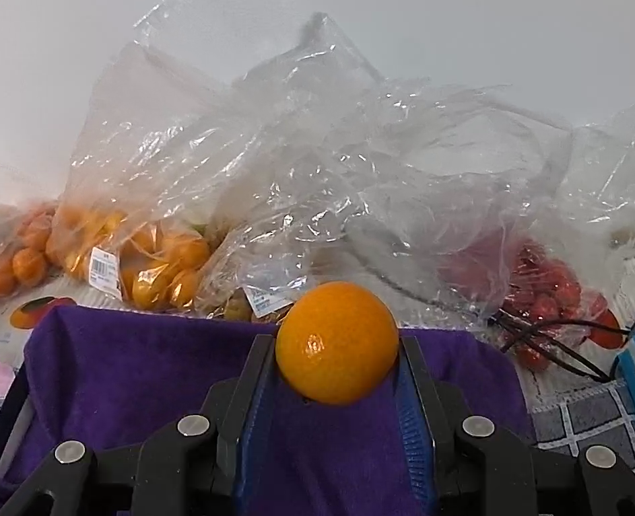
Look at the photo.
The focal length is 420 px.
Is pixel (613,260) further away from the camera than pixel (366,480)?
Yes

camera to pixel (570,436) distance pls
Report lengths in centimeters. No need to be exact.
22

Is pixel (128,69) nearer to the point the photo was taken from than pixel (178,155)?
Yes

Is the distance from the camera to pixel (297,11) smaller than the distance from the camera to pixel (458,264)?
No

